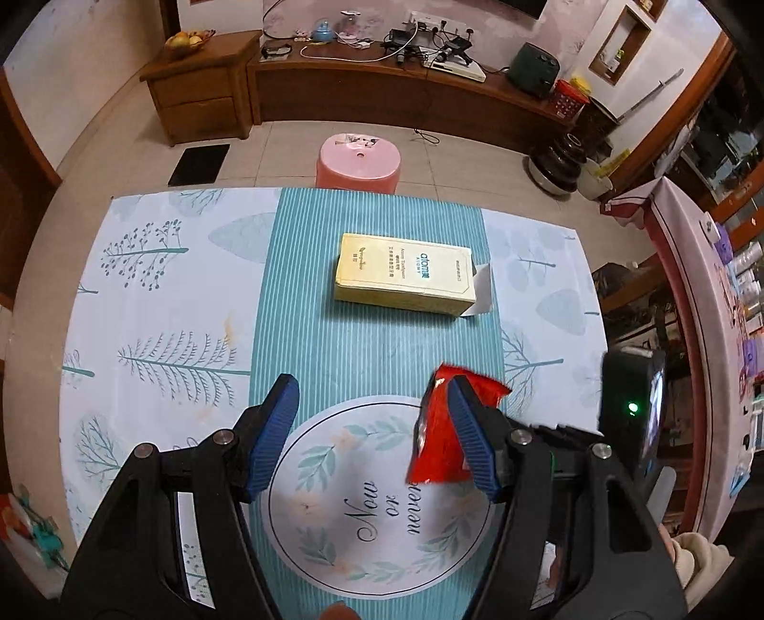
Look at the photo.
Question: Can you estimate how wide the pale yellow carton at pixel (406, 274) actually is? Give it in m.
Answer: Approx. 0.062 m.

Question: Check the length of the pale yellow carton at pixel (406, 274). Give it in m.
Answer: Approx. 0.122 m.

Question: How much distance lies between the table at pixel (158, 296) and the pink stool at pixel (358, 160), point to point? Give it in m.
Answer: Approx. 0.798 m.

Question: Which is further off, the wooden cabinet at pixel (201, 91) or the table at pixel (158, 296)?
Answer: The wooden cabinet.

